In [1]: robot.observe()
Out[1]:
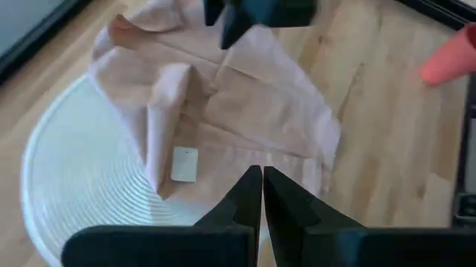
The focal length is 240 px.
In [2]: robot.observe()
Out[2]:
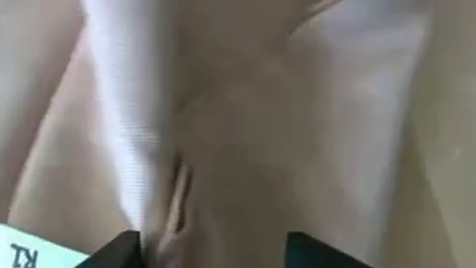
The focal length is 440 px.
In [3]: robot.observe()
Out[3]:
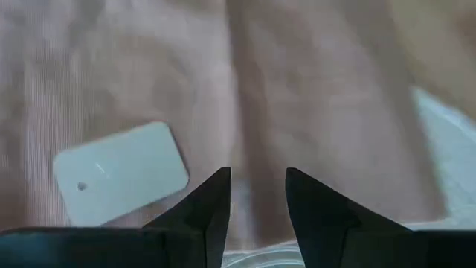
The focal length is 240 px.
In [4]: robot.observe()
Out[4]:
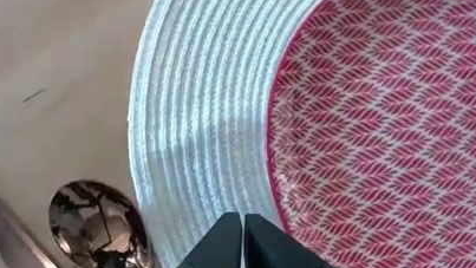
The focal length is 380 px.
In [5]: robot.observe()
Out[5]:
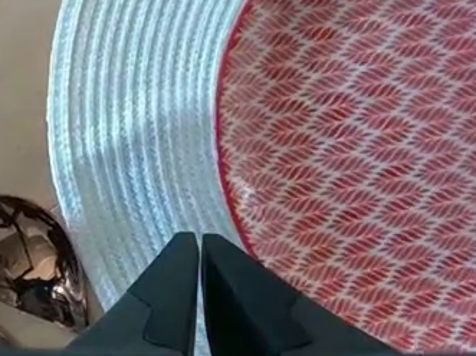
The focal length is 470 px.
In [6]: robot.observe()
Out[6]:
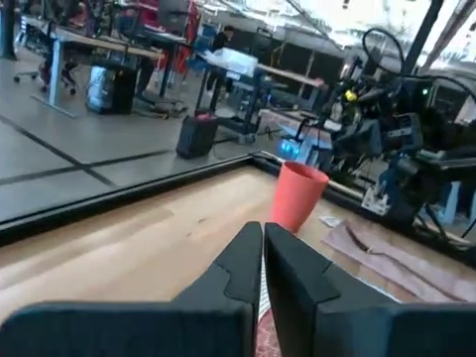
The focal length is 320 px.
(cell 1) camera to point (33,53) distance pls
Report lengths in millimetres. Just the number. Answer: 378
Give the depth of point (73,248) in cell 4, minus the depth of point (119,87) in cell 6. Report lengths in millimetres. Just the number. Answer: -3628
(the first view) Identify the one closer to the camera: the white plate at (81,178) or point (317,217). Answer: point (317,217)
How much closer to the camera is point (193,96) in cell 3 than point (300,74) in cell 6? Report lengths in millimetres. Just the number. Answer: 4302
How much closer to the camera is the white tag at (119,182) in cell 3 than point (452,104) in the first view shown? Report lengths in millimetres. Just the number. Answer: 380
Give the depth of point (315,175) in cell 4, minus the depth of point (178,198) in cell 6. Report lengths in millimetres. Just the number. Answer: -330
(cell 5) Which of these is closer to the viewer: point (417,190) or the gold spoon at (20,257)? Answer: gold spoon at (20,257)
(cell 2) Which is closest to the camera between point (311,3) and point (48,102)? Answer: point (48,102)
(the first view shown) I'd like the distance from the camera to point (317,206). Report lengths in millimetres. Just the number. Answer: 69
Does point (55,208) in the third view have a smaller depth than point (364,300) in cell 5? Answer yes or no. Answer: Yes
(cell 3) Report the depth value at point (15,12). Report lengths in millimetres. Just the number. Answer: 126
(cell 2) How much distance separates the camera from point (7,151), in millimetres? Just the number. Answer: 128
